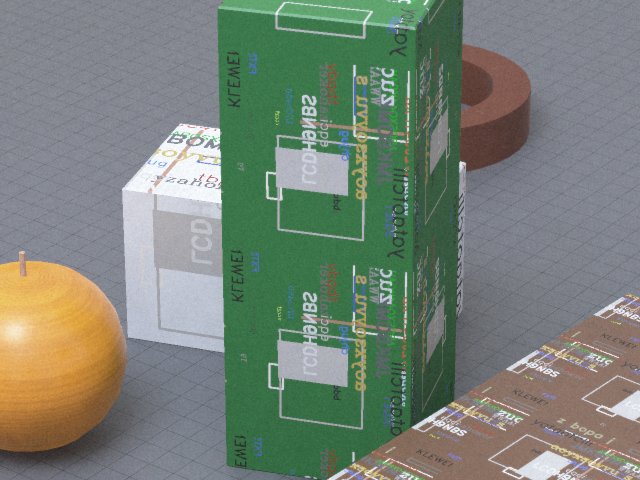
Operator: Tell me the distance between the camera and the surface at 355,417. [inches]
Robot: 42.9 inches or so.
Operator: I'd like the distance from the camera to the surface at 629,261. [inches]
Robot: Close to 50.2 inches.
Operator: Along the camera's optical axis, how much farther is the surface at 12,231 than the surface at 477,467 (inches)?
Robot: That's about 11.8 inches.
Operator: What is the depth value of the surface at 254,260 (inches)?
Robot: That's 42.2 inches.
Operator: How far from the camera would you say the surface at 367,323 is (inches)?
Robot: Depth: 42.1 inches.
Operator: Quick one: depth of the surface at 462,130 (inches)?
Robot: Roughly 53.1 inches.
